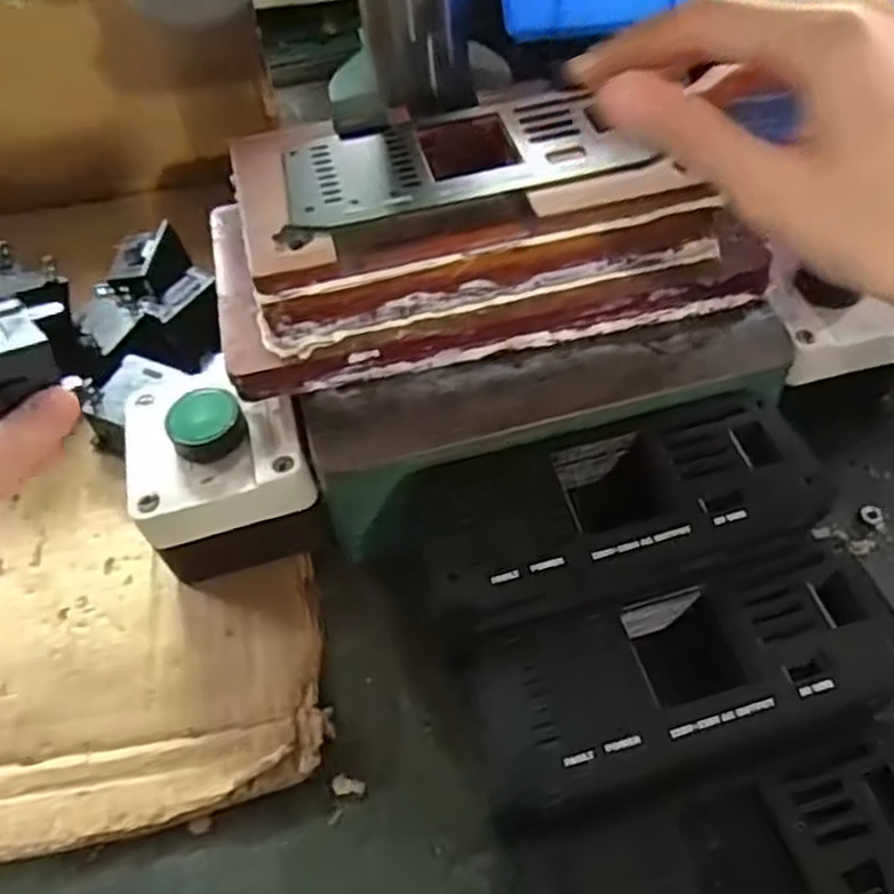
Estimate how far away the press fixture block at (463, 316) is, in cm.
32.7
